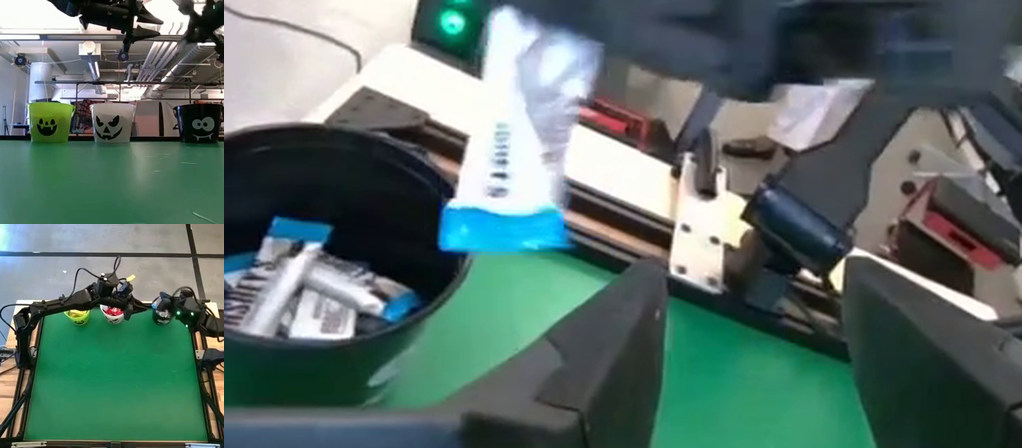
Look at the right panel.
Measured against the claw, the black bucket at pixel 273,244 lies left.
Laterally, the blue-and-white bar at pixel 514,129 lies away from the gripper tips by 6 centimetres to the left.
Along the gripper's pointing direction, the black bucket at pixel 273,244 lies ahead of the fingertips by 22 centimetres.
